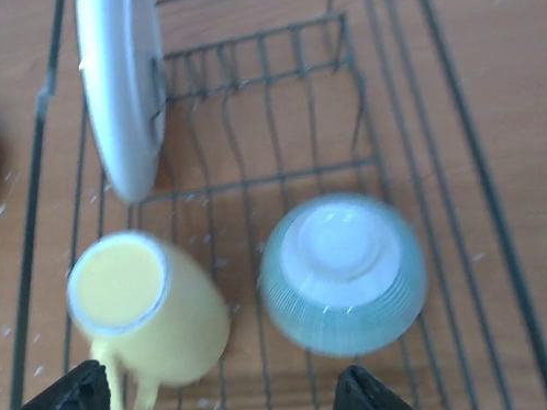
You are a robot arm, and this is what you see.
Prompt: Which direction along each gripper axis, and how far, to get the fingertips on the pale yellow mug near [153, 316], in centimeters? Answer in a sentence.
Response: It's 3.4 cm to the left, 6.1 cm down and 9.9 cm forward.

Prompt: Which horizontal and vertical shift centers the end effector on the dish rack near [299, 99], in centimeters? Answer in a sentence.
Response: To aim the arm at the dish rack near [299, 99], jog it 6.8 cm to the right and 0.1 cm up.

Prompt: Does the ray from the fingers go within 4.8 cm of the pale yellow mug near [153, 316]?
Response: nope

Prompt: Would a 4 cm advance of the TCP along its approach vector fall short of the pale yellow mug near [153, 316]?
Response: yep

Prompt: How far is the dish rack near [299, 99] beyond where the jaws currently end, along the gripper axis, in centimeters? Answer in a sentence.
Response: Looking down the gripper's axis, the fingertips are behind the dish rack near [299, 99] by 33.0 cm.

